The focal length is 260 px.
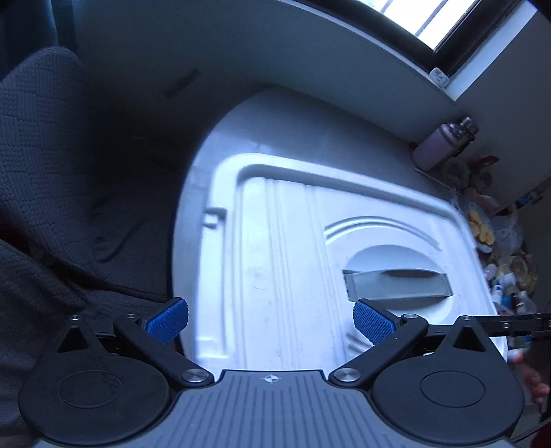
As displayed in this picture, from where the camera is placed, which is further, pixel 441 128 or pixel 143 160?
pixel 143 160

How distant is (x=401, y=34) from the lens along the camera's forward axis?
53.6 cm

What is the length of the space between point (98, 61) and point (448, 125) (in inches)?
41.49

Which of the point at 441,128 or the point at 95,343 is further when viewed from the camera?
the point at 441,128

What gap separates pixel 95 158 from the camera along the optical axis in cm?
57.0

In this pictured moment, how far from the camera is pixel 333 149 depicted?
586mm

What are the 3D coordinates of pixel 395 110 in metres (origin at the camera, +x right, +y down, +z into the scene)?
(0.376, -0.394, 0.659)

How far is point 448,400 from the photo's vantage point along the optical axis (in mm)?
45

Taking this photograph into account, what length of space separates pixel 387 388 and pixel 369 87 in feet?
2.509

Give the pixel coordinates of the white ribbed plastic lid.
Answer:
(293,261)

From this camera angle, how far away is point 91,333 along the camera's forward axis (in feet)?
0.239

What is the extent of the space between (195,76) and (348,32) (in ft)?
1.386

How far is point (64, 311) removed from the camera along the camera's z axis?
45.4 cm

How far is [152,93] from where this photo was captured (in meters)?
0.623

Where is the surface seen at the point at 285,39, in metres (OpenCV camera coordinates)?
(0.031, -0.496, 0.502)

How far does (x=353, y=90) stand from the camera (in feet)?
2.042

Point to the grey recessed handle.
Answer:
(395, 284)

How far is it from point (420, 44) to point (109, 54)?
0.939 m

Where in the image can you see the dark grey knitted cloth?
[45, 179]
